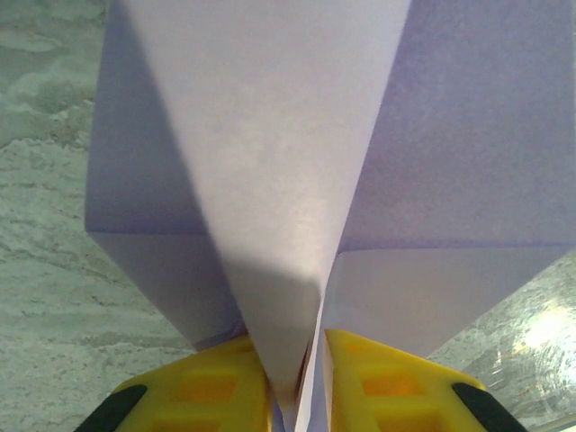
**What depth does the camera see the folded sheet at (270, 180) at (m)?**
The depth is 0.09 meters.

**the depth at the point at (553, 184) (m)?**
0.12 meters.

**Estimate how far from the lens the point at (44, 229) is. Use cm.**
The depth is 9 centimeters.

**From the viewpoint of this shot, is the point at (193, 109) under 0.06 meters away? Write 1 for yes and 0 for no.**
0

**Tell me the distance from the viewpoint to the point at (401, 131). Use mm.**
97 millimeters, roughly.

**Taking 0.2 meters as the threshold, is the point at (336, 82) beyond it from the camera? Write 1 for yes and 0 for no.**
0

